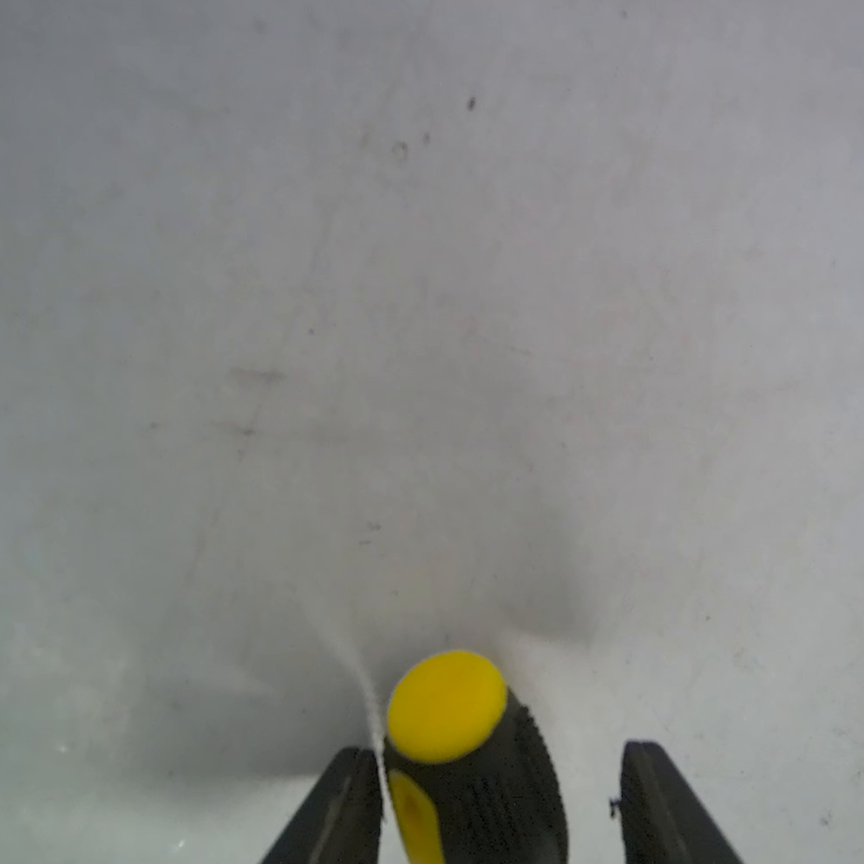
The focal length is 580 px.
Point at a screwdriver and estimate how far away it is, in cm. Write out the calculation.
Position in the image: (469, 769)
Opposite edges: (400, 831), (558, 788)
Span in the image = √((558 - 400)² + (831 - 788)²) = 164 px
True span ≈ 2.3 cm
Depth = focal length × true span / span in the image = 580 × 2.3 / 164 = 8.1 cm
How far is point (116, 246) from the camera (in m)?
0.07
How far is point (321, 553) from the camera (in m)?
0.09
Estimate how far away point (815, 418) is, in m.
0.12
